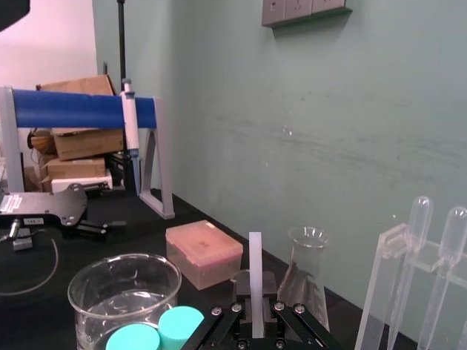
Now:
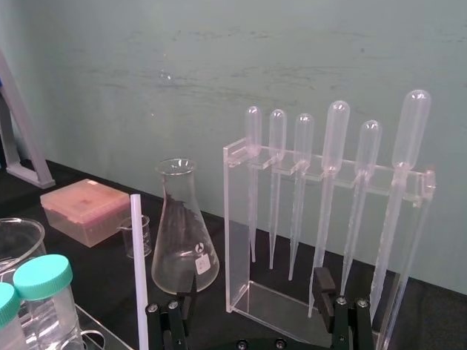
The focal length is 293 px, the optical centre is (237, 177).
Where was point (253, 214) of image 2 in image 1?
[397, 315]
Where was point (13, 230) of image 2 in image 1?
[156, 264]
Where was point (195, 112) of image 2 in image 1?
[311, 169]
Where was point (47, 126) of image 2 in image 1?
[171, 159]
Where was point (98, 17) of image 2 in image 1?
[236, 75]
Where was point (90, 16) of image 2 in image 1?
[229, 74]
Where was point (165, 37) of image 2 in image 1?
[294, 96]
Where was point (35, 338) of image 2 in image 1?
out of view
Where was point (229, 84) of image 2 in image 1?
[353, 148]
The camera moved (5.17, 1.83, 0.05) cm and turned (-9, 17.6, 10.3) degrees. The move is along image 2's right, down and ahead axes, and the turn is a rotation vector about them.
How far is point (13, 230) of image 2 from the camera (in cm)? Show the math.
Same point in image 1: (156, 264)
Lens distortion: small
With the camera's turn undone = (156, 264) rotated by (9, -17.6, -10.3) degrees = (68, 247)
Parallax in x = 68 − 13 = 55 px
Pixels from centre = 68 − 237 = -169 px
Depth = (focal length × move right − pixels from centre × move ahead) / parallax = (293 × 5.17 − (-169) × 0.05) / 55 = (1514.81 − (-8.45)) / 55 = 1523.26 / 55 = 27.7 cm
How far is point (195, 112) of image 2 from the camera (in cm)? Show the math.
Same point in image 1: (311, 169)
Lens distortion: small
With the camera's turn undone = (311, 169) rotated by (9, -17.6, -10.3) degrees = (214, 118)
Parallax in x = 214 − 195 = 19 px
Pixels from centre = 214 − 237 = -23 px
Depth = (focal length × move right − pixels from centre × move ahead) / parallax = (293 × 5.17 − (-23) × 0.05) / 19 = (1514.81 − (-1.15)) / 19 = 1515.96 / 19 = 79.8 cm
